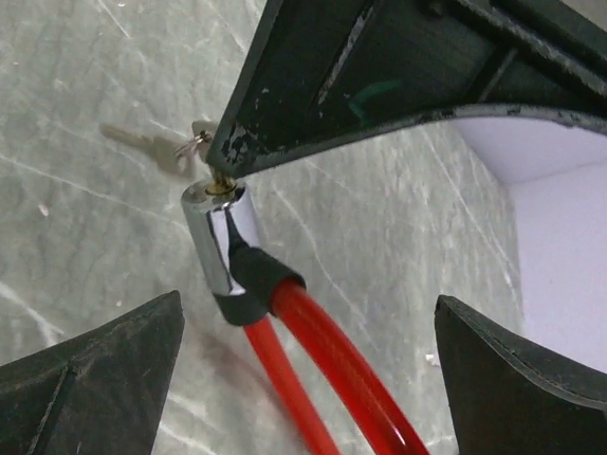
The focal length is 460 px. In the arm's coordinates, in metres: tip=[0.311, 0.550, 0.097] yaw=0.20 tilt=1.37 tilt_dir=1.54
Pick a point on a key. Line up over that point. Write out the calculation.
Key: at (162, 149)
Going straight down, the gripper lands at: (306, 308)
Offset right in the picture ~ -0.018 m
Offset up in the picture ~ 0.089 m
Picture right, in the arm's axes = (cos(yaw), sin(yaw)) = (cos(0.20), sin(0.20)) = (0.980, 0.199)
Picture up, in the arm's axes = (-sin(yaw), cos(yaw)) = (-0.199, 0.980)
Move = offset right * picture right + offset up * picture up = -0.018 * (0.980, 0.199) + 0.089 * (-0.199, 0.980) = (-0.035, 0.084) m
Target = tip + move = (0.311, 0.550) + (-0.035, 0.084) = (0.276, 0.634) m
Length of the move = sqrt((-0.035)**2 + 0.084**2) = 0.091 m
Lined up before moving (within 0.02 m)? 0.091 >= 0.02, so no
